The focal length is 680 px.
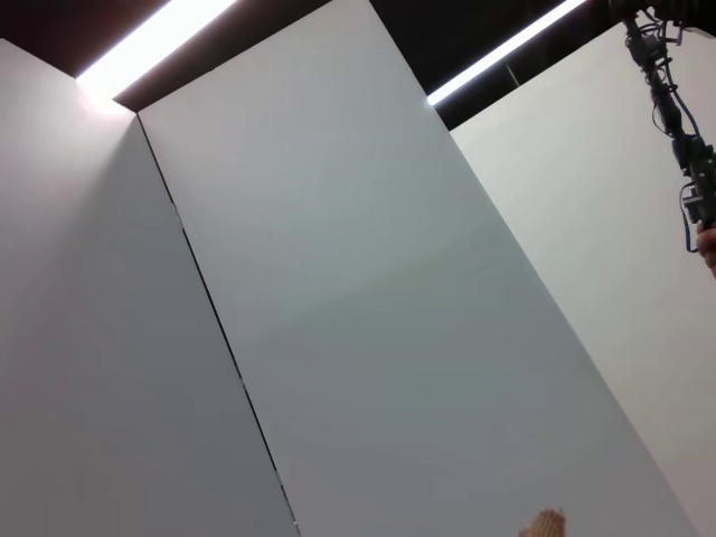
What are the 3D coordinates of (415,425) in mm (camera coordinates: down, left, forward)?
(217, -92, 961)

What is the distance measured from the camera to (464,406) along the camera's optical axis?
94.6 centimetres

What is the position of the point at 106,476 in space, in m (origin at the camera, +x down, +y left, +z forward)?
(0.211, 0.250, 0.707)

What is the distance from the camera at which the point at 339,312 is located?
40.61 inches

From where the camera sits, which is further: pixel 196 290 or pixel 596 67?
pixel 596 67

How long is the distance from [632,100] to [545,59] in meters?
1.397

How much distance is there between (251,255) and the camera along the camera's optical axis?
1.097 m

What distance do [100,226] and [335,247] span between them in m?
0.340

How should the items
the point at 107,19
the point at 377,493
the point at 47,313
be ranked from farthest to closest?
1. the point at 107,19
2. the point at 377,493
3. the point at 47,313

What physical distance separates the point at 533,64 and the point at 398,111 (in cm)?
283.7

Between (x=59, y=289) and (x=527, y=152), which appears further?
(x=527, y=152)

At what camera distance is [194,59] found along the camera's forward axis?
3.187m

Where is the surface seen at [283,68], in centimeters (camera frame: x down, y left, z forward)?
(-34.0, 11.2, 114.5)

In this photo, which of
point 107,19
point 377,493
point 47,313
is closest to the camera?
point 47,313

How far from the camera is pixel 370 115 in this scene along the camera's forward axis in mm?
1081

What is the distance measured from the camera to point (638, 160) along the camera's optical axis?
2248mm

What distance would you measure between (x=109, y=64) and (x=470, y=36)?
1895 mm

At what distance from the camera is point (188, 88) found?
118.9 cm

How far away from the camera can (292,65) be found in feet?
3.745

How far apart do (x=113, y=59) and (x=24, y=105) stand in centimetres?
217.3

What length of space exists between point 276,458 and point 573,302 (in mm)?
1418

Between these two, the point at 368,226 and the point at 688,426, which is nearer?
the point at 368,226

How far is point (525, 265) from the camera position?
3.155ft
